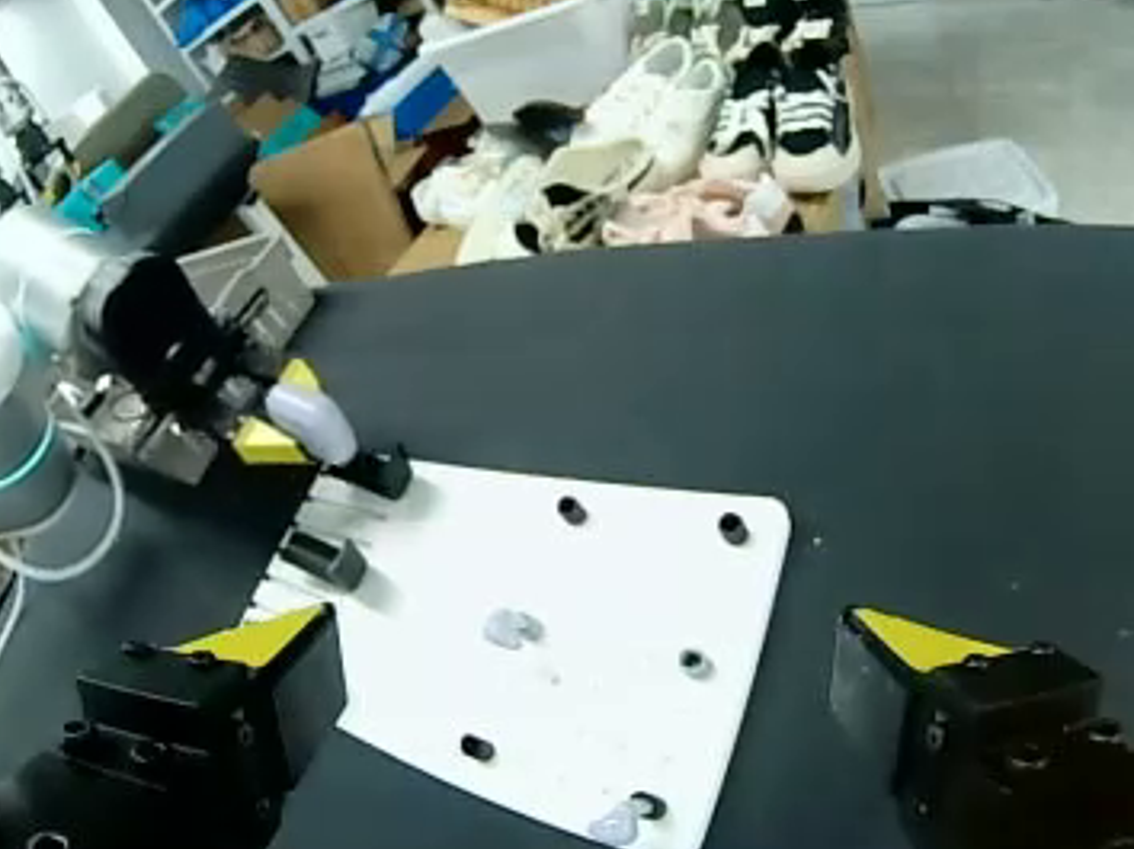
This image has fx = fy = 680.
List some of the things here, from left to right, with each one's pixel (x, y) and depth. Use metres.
1. cardboard box: [334, 190], 1.616 m
2. white sneaker: [619, 113], 0.958 m
3. white sneaker: [677, 129], 0.923 m
4. black and white sneaker: [741, 145], 0.847 m
5. black and white sneaker: [815, 152], 0.776 m

